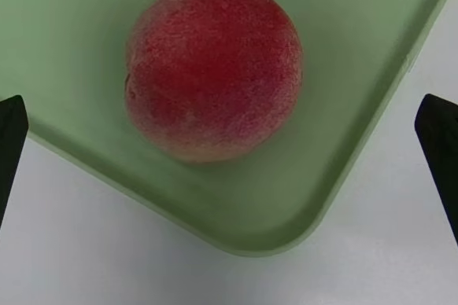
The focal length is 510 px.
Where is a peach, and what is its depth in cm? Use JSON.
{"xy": [215, 67], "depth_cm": 17.0}
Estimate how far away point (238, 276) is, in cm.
24.1
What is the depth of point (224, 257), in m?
0.242
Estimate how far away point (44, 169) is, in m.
0.257
